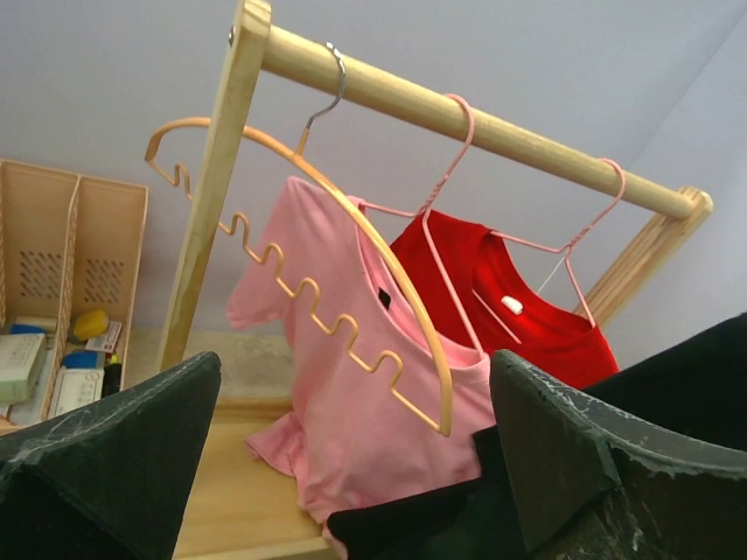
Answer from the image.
For the fingers to line up with the metal hook, the hand should shift 0.017 meters left.
Depth-wise, along the approach, the metal hook lies in front of the fingers by 0.230 meters.
